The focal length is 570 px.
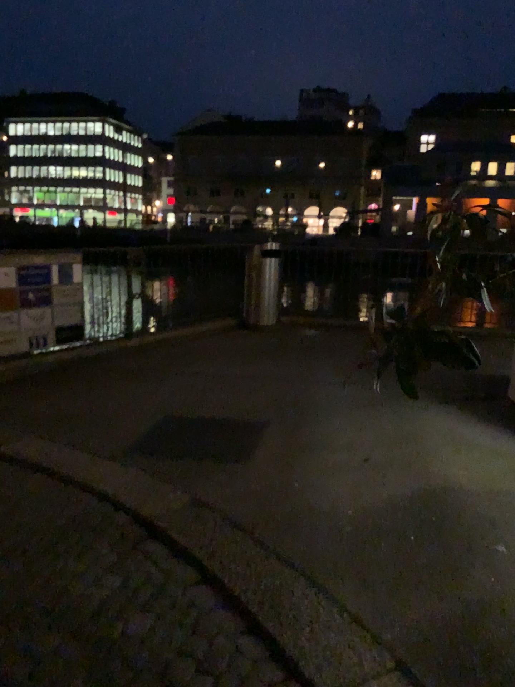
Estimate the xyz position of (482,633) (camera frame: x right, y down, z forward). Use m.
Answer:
(0.79, 1.03, 1.98)

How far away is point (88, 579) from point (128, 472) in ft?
3.45

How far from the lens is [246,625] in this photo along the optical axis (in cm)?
207

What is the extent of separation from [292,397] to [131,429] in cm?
142

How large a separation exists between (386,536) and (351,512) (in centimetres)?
27

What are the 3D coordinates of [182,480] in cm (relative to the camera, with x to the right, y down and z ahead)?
(-42, 82, 324)

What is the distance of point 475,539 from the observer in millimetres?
2574

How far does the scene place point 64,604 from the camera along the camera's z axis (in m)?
2.16

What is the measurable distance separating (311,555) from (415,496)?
81 centimetres

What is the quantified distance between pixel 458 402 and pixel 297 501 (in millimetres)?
2106

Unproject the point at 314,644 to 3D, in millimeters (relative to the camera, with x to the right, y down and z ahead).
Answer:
(196, 1054, 1953)

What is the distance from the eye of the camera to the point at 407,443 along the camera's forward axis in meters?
3.75

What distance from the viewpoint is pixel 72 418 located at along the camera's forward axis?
167 inches

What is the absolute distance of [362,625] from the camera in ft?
6.68

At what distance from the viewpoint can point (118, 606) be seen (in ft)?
7.08

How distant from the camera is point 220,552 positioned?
99.5 inches

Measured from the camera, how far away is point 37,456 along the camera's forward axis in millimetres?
3586
